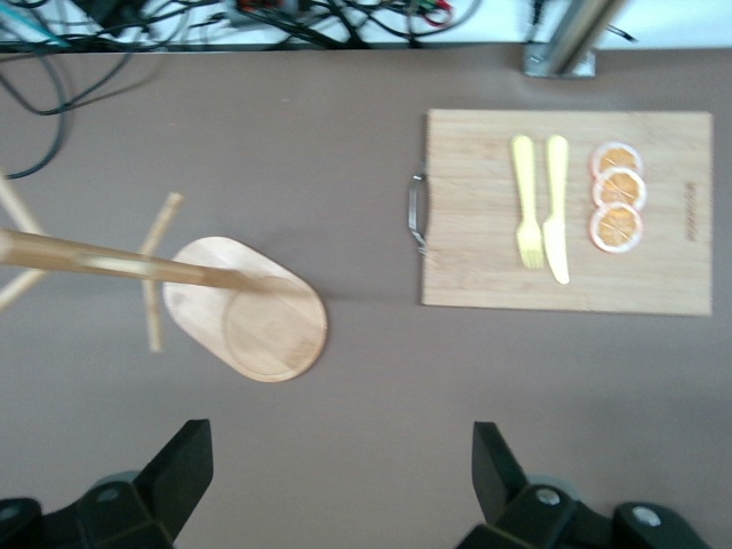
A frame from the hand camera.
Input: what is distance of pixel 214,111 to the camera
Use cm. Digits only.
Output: 57.5
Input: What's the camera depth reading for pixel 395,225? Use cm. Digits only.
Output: 54.8
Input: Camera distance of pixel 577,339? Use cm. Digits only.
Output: 52.5
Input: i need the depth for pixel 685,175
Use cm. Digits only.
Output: 51.0
